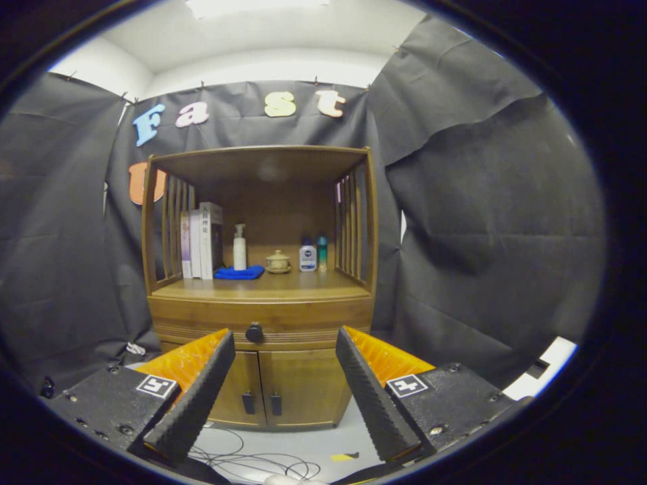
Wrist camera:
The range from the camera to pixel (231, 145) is 102.9 cm.
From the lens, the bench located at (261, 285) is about 55.2 cm away.
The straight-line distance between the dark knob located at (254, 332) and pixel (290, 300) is 11.3 cm.
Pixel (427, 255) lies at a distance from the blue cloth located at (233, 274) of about 82.1 cm.
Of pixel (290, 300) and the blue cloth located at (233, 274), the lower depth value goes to pixel (290, 300).
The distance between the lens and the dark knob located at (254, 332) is 39.3 cm.
